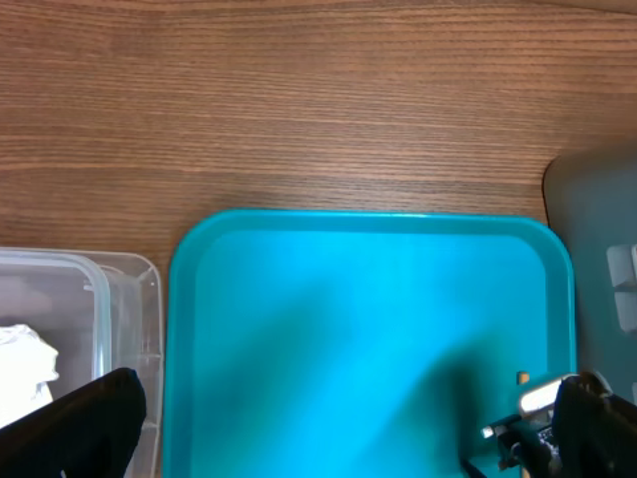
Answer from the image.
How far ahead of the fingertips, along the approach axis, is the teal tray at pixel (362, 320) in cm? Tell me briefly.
Roughly 19.2 centimeters.

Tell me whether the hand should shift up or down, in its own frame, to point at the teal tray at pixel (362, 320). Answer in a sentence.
You'd move down.

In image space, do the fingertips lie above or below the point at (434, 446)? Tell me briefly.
In the frame, the fingertips are above the point at (434, 446).

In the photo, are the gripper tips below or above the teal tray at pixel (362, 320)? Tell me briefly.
In the photo, the gripper tips are below the teal tray at pixel (362, 320).

